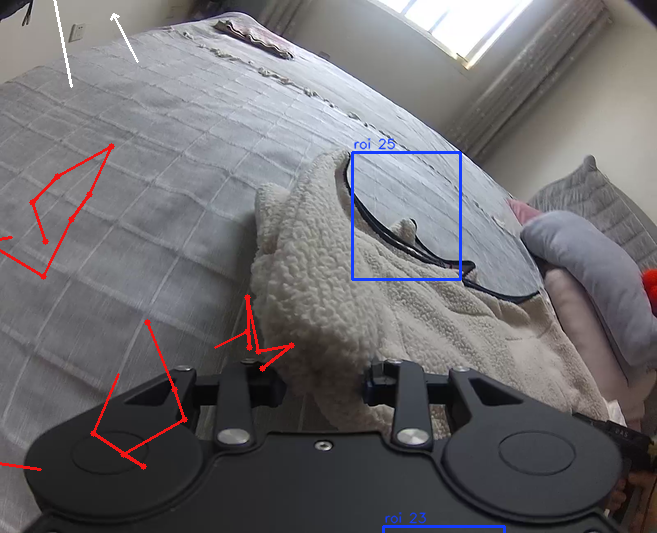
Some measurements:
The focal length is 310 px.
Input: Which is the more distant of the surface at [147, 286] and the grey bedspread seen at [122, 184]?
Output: grey bedspread seen at [122, 184]
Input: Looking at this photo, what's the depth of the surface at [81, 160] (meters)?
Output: 0.231
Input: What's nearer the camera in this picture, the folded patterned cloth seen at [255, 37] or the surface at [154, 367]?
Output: surface at [154, 367]
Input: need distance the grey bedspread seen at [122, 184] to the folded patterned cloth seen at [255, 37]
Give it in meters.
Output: 0.904
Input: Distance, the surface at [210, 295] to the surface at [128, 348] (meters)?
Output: 0.083
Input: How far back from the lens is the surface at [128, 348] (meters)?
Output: 0.180
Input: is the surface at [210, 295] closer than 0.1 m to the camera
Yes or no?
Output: No.
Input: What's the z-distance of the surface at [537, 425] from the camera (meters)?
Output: 0.054
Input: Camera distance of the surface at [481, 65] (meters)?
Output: 1.734
